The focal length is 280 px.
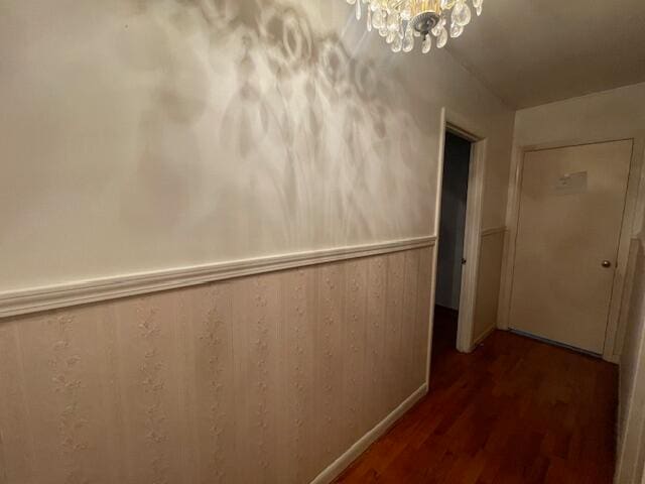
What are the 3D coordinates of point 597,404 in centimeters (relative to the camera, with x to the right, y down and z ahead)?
(190, 113, 191)

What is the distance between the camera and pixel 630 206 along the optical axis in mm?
2270

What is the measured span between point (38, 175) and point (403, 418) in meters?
2.10

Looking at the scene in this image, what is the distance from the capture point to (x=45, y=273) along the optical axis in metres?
0.63

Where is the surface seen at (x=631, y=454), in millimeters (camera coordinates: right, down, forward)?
(1230, 845, 1100)

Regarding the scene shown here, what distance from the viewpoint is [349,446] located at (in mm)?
1470

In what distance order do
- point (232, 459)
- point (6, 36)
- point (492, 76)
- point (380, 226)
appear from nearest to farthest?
point (6, 36)
point (232, 459)
point (380, 226)
point (492, 76)

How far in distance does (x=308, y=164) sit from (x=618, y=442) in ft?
7.25

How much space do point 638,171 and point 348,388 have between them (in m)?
2.87

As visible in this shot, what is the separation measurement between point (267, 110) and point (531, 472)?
2.14 meters

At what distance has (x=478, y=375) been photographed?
2238 millimetres

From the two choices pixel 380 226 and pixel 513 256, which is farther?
pixel 513 256

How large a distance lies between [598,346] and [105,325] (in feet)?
11.9

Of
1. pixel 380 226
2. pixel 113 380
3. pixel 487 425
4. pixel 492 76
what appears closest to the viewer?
pixel 113 380

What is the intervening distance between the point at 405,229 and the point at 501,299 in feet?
6.91

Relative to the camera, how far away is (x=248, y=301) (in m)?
0.97

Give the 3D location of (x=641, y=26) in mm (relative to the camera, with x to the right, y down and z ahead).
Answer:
(1716, -1157, 1485)

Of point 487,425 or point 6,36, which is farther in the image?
point 487,425

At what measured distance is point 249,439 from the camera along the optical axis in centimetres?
105

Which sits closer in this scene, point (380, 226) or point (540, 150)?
point (380, 226)

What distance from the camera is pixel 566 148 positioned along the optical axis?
254 centimetres

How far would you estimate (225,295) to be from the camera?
0.91 m

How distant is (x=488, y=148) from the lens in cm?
237
